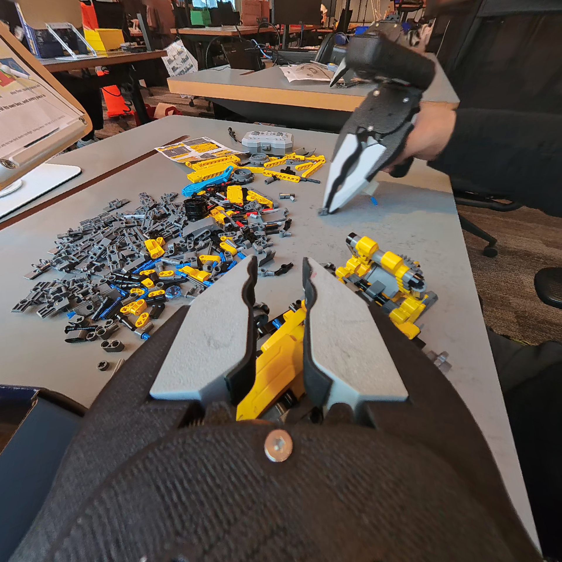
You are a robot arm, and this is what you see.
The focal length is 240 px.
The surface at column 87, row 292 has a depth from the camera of 23.3 cm.
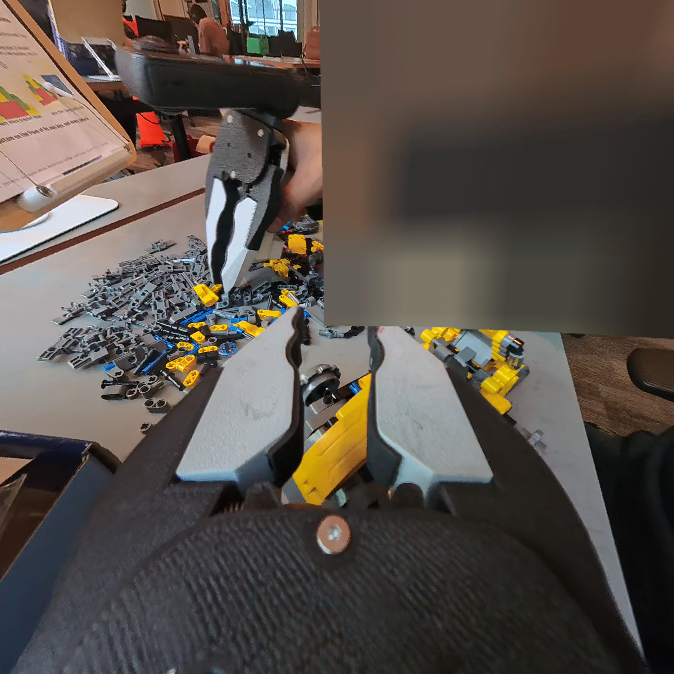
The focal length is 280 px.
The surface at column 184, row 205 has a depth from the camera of 47.2 cm.
